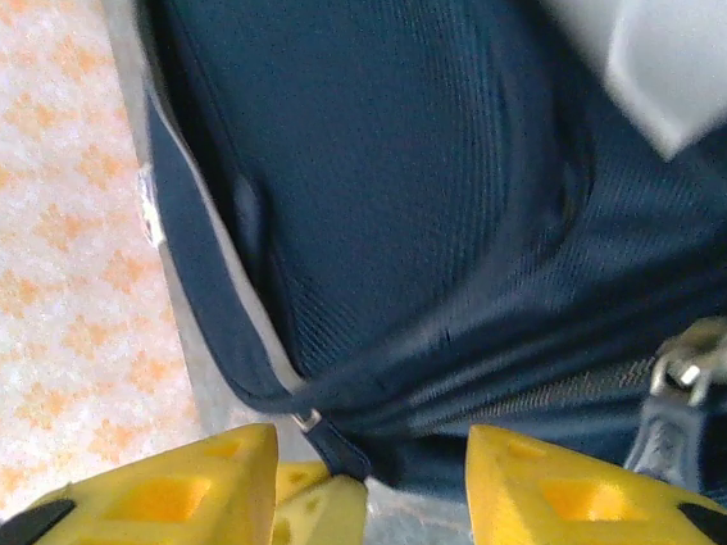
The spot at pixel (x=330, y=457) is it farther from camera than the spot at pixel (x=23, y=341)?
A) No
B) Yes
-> A)
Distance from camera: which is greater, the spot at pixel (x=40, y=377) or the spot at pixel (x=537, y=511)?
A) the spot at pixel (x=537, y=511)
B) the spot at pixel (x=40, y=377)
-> B)
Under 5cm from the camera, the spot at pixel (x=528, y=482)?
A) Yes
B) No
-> B)
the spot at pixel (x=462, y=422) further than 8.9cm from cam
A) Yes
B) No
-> A)
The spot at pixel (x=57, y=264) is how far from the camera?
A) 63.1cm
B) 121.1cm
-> A)
